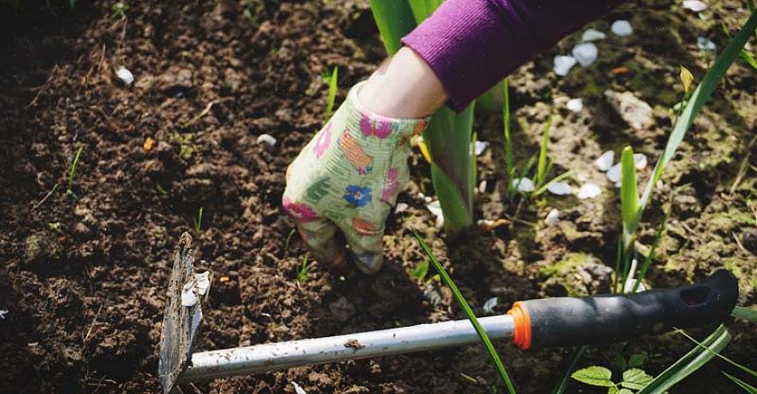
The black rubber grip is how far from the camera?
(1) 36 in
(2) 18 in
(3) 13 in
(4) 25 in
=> 4
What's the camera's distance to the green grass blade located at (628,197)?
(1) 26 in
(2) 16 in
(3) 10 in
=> 1
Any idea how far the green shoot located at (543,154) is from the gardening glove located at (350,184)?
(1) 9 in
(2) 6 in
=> 2
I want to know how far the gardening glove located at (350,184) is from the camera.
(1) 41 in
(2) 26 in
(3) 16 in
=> 2
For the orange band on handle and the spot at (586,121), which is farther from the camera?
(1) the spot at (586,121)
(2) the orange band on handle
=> 1
